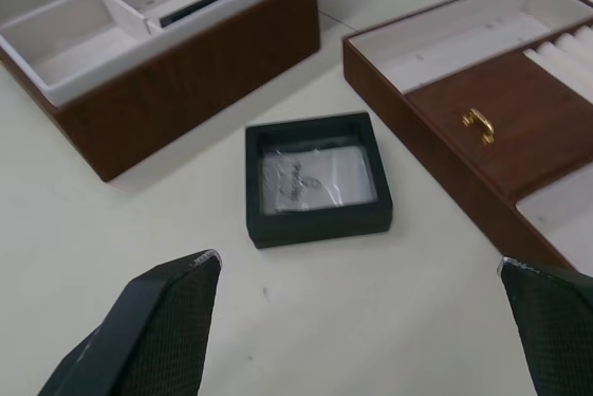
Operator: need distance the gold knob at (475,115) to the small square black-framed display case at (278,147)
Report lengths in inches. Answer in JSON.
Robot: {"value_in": 4}
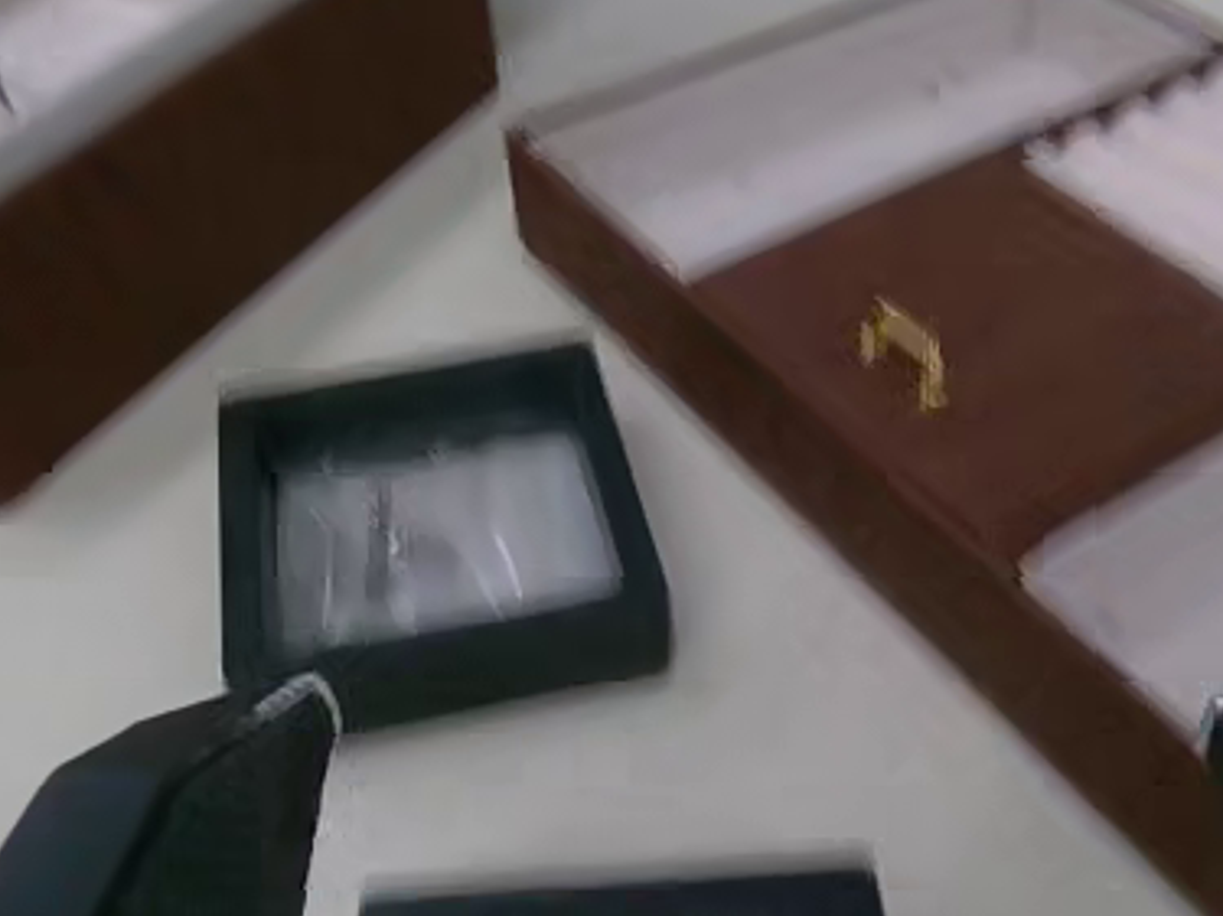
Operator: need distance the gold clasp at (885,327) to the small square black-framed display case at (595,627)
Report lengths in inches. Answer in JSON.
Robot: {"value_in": 3}
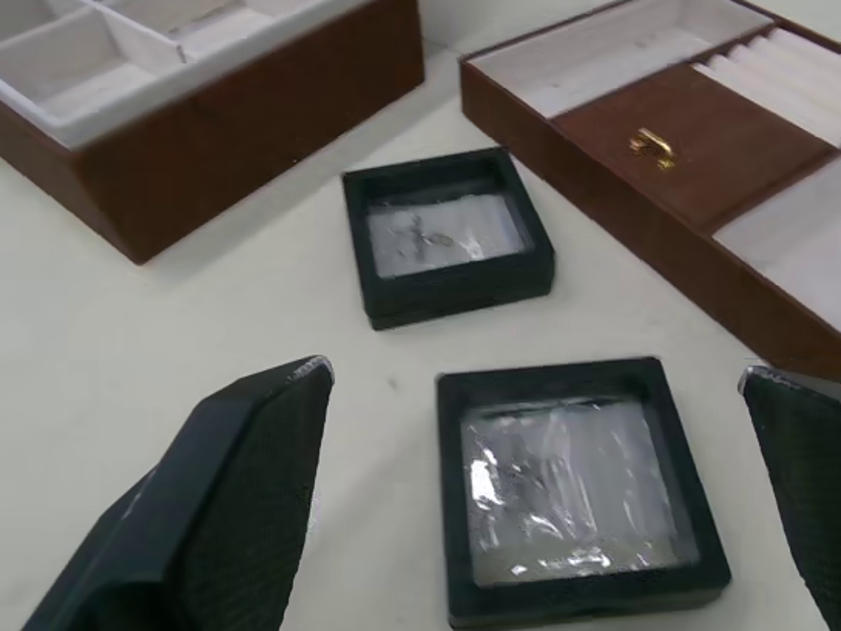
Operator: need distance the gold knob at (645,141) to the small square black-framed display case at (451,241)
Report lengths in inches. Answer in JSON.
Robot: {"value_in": 3}
